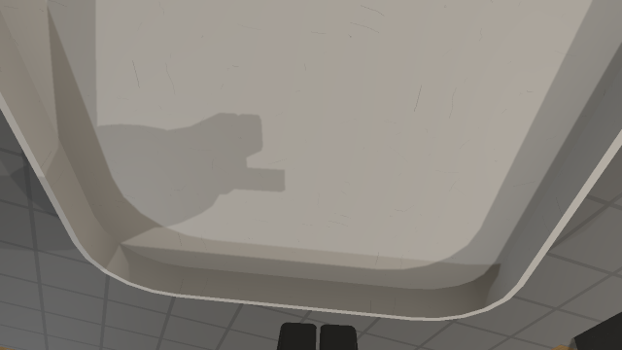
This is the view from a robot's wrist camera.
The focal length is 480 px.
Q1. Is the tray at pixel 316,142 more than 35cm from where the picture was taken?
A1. No.

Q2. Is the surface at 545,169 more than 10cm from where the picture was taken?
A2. Yes.

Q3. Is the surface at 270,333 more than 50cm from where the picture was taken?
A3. No.

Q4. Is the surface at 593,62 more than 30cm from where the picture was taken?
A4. No.

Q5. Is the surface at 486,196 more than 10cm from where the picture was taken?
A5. Yes.

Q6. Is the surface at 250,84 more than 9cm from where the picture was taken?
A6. Yes.

